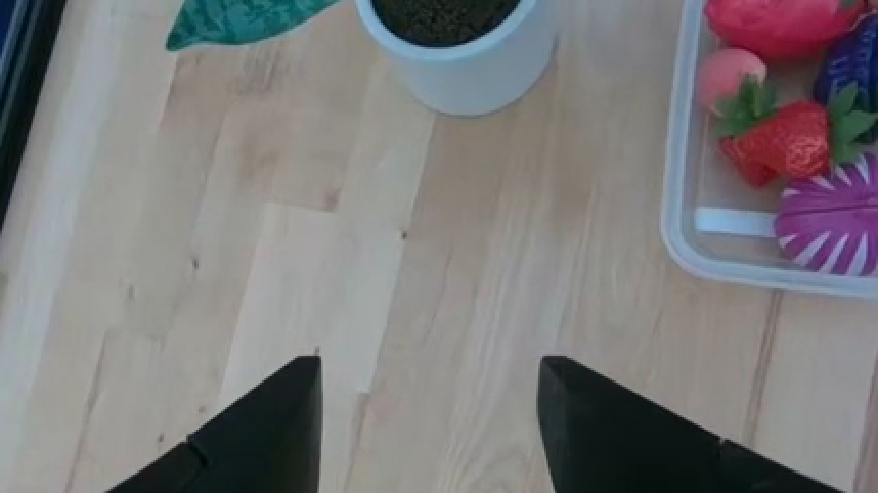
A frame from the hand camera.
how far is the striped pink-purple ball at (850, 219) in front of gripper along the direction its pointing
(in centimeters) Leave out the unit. 17.4
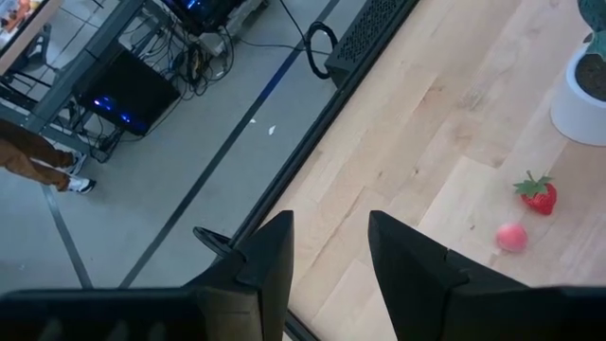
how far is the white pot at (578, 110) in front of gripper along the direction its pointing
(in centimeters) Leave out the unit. 23.6
